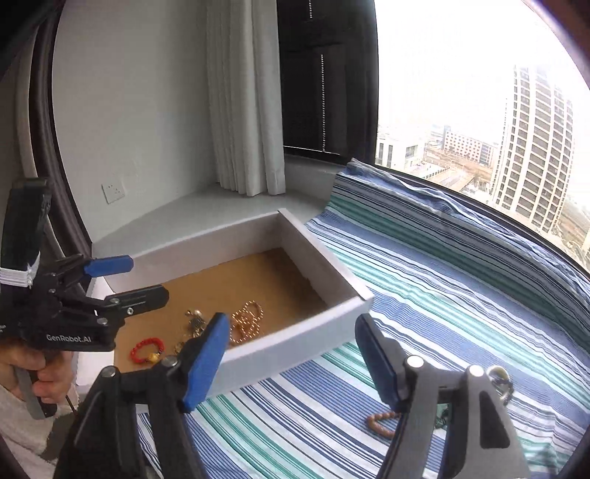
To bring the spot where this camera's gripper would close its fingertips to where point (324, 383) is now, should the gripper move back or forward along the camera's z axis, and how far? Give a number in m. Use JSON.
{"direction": "forward", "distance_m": 0.169}

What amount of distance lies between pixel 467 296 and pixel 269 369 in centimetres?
44.5

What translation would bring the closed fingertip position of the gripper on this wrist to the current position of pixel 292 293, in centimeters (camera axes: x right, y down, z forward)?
(0.1, 4.1, 31.8)

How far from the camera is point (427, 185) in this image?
58.4 centimetres

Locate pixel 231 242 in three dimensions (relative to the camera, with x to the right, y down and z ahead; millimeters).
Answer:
(-136, -27, 505)

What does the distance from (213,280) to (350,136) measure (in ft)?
2.147

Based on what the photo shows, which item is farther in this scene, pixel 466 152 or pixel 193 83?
pixel 193 83

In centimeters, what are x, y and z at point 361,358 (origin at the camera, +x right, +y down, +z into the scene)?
(11.4, 17.0, 32.8)

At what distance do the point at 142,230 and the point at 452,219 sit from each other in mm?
994

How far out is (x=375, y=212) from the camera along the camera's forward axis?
0.616 m

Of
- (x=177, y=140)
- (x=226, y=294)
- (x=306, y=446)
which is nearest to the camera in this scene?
(x=306, y=446)

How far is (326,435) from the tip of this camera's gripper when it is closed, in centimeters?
23.9

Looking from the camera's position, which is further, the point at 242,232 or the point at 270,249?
the point at 270,249

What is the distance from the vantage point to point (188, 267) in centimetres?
48.9

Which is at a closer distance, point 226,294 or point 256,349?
point 256,349

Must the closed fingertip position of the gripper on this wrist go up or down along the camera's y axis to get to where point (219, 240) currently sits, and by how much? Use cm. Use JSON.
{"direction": "up", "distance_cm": 6.6}

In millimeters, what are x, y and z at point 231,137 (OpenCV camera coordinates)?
(-224, -441, 752)

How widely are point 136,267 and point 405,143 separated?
849mm

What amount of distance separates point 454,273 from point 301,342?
1.438 ft

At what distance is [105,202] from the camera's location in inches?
26.30

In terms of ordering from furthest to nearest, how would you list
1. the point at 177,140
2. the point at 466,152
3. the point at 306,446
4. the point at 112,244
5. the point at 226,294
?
the point at 177,140, the point at 112,244, the point at 466,152, the point at 226,294, the point at 306,446

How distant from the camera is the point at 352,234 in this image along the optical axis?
61.0 centimetres

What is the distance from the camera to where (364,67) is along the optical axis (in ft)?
1.714

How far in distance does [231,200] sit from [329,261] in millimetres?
588

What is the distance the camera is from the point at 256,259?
0.534 metres

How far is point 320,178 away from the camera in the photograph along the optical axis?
2.410 ft

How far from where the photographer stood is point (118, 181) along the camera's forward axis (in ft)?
2.228
